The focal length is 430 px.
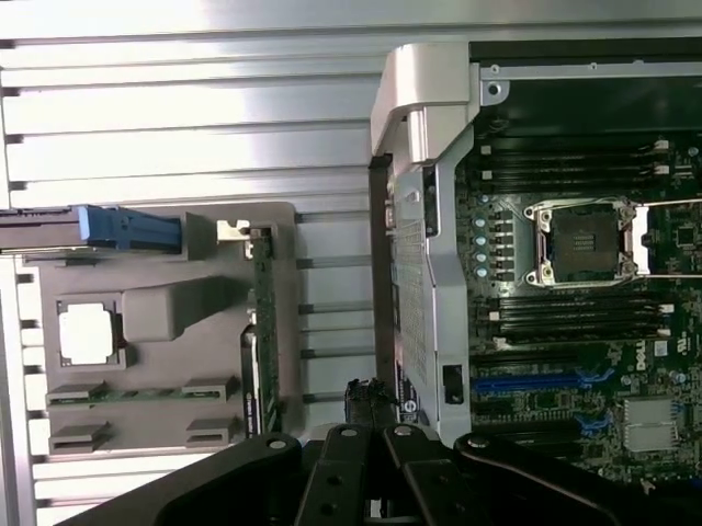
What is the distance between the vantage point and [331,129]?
1.229 feet

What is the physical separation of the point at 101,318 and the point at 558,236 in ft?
1.27

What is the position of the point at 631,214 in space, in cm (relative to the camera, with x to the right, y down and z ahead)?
(23.7, -4.5, 36.0)

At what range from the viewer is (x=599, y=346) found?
368mm

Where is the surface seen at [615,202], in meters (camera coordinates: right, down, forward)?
(0.225, -0.056, 0.363)

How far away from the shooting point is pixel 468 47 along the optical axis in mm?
208

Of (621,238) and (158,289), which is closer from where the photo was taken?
(158,289)

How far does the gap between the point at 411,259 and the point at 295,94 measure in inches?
7.79

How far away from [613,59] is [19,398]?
19.72 inches

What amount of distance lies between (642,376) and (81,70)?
55.3 centimetres

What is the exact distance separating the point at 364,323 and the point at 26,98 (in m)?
0.35

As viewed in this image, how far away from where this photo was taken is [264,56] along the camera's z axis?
0.37m

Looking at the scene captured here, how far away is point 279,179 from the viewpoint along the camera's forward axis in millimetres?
375

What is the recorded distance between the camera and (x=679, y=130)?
360 mm

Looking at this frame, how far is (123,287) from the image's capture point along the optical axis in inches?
14.40

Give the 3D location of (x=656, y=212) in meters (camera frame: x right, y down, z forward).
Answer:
(0.262, -0.048, 0.366)

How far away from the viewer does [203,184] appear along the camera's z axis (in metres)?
0.37

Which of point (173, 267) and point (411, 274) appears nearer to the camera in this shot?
point (411, 274)

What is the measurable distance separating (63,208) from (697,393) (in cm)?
49.6

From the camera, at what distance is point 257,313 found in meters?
0.29

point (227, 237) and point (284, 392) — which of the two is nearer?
point (227, 237)
